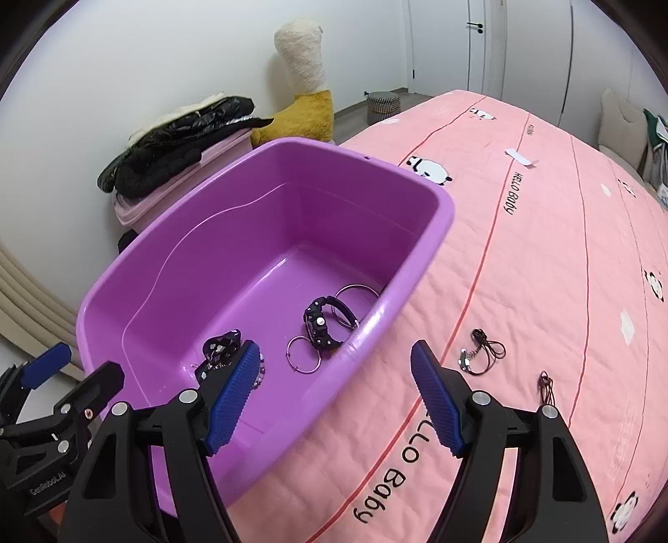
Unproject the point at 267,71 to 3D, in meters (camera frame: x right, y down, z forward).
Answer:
(-0.436, -1.369, 1.178)

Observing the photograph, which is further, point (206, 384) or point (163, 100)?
point (163, 100)

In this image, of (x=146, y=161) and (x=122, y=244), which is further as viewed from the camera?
(x=122, y=244)

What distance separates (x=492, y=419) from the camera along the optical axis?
60 millimetres

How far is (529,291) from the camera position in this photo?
0.335 metres

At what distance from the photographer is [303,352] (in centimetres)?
33.0

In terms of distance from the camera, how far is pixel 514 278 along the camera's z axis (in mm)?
351

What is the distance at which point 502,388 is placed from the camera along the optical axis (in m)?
0.269

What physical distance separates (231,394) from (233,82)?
5.558 feet

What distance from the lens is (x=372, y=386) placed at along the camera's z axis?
30.0 cm

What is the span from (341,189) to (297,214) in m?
0.103

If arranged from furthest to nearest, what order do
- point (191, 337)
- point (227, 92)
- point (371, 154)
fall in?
point (227, 92) > point (371, 154) > point (191, 337)

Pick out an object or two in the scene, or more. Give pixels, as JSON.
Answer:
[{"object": "black cord necklace", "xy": [484, 348]}, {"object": "dark red cord", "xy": [547, 386]}]

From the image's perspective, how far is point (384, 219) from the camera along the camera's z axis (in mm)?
290

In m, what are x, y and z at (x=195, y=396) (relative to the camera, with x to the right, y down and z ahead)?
(-0.047, 0.037, 0.071)

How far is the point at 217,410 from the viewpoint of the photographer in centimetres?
7.0

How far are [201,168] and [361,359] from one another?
101.5 centimetres

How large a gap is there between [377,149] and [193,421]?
0.667 metres
